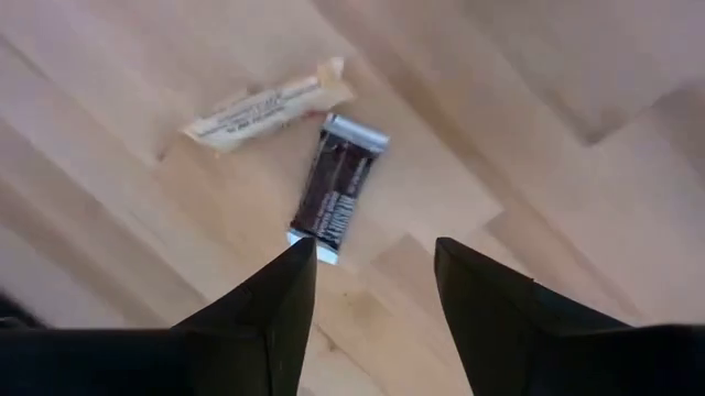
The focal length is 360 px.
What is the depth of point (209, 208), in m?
0.208
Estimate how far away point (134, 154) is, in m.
0.205
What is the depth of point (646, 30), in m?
0.136
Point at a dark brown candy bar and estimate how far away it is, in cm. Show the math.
Location: (335, 193)
Opposite edges: (309, 173), (359, 194)
Span in the image = sqrt((359 - 309)^2 + (194 - 173)^2) = 54 px
Real span: about 2.7 cm
Distance from the camera = focal length * real span / span in the image = 360 * 2.7 / 54 = 18.0 cm
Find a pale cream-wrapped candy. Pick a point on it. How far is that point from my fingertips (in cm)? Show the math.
Where the fingertips would meet: pixel (385, 257), depth: about 10.9 cm
Pale cream-wrapped candy: pixel (264, 105), depth: about 16.3 cm
Ahead = object depth - fingertip depth = 16.3 - 10.9 = 5.4 cm
Right of the fingertips: about -4.9 cm
Down from the fingertips: about -6.0 cm
Total distance = sqrt(ahead^2 + right^2 + down^2) = sqrt(5.4^2 + (-4.9)^2 + (-6.0)^2) = 9.4 cm
